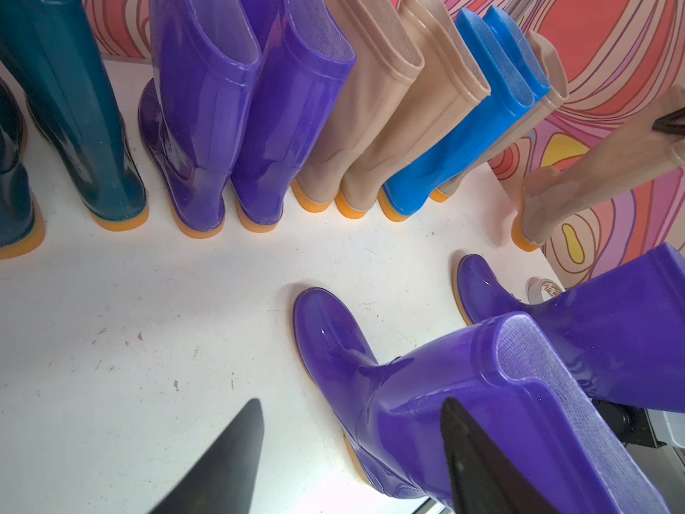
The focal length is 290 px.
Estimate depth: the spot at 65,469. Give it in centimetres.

I'd estimate 26.3 cm.

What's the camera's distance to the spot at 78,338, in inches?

Maybe 11.9 in.

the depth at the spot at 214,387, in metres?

The spot at 214,387 sits about 0.329 m away.

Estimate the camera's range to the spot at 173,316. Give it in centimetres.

The camera is 34.0 cm from the spot at 173,316.

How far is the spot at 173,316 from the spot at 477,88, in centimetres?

About 40.8 cm, straight-line.

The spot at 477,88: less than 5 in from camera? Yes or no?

no

